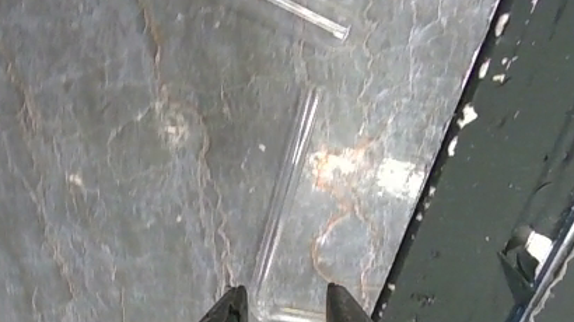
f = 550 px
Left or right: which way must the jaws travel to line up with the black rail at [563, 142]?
right
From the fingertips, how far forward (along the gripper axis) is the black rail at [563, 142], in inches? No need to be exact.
3
